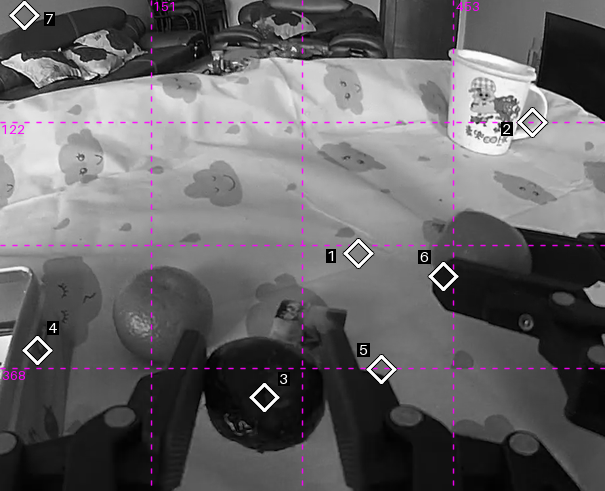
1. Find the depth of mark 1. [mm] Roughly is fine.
The camera is 248 millimetres from mark 1.
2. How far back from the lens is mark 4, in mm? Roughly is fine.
The camera is 135 millimetres from mark 4.
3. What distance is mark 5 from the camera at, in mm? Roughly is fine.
Around 180 millimetres.
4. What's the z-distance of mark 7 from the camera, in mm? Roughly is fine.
Roughly 2100 millimetres.
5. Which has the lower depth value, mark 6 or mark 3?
That's mark 3.
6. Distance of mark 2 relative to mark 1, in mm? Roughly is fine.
Straight line: 318 millimetres.
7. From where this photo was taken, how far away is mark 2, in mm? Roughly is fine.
The camera is 400 millimetres from mark 2.
